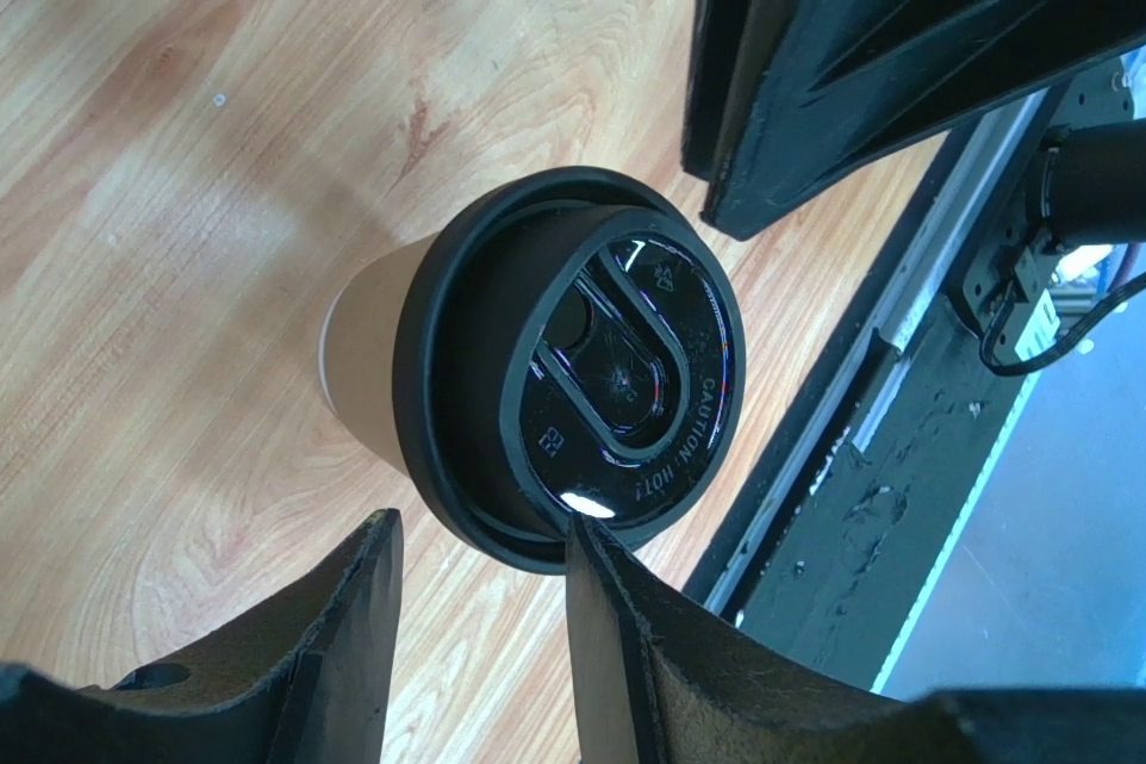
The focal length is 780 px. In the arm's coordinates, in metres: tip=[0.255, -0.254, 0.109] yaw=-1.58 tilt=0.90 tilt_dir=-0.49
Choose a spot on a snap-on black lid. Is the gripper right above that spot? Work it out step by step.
Snap-on black lid: pixel (568, 355)
Going straight down, the gripper lands at: (468, 529)
Gap right in the picture ≈ 0.018 m
Gap up in the picture ≈ 0.034 m
Picture right, in the arm's axes = (cos(yaw), sin(yaw)) = (cos(-1.58), sin(-1.58)) = (-0.009, -1.000)
Picture up, in the arm's axes = (-sin(yaw), cos(yaw)) = (1.000, -0.009)
Move = gap right × picture right + gap up × picture up = 0.018 × (-0.009, -1.000) + 0.034 × (1.000, -0.009) = (0.034, -0.018) m
Goal = tip + move = (0.255, -0.254) + (0.034, -0.018) = (0.289, -0.272) m
Length of the move = √(0.034² + (-0.018)²) = 0.038 m
Lined up (within 0.02 m)? 0.038 ≥ 0.02, so no
